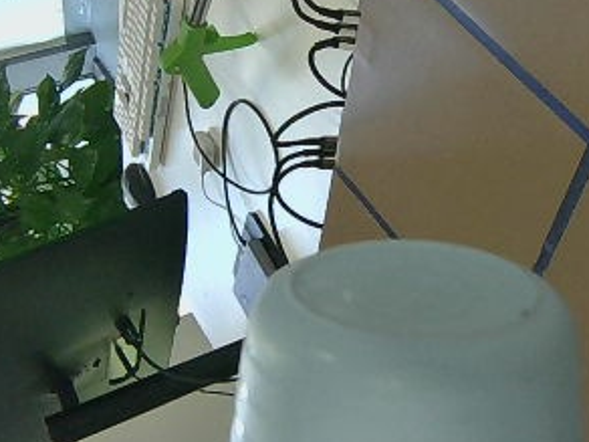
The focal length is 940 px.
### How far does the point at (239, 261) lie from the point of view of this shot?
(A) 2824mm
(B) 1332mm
(B)

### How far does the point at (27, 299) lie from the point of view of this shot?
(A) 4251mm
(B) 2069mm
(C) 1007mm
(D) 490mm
(C)

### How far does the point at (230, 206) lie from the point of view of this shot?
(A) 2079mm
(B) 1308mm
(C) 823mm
(B)

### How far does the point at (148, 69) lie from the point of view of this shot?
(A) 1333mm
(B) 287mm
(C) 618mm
(A)

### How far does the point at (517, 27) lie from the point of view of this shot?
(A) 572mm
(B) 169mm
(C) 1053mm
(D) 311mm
(A)

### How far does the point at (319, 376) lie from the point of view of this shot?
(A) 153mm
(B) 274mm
(A)

